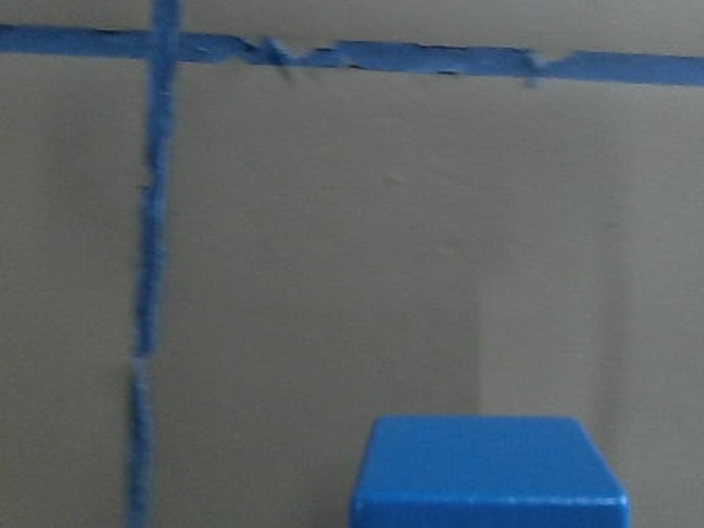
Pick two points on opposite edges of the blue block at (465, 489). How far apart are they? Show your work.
Physical size ≈ 5.2 cm
Endpoints: (355, 489), (622, 489)
Size in pixels = 622 - 355 = 267 px
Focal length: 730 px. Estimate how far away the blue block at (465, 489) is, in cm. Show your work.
Distance = focal length · physical size / size in pixels = 730 · 5.2 / 267 = 14.2 cm
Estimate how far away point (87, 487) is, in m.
0.244
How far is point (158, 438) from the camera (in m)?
0.244
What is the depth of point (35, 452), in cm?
24.5
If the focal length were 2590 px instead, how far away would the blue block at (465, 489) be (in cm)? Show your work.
Distance = focal length · physical size / size in pixels = 2590 · 5.2 / 267 = 50.4 cm
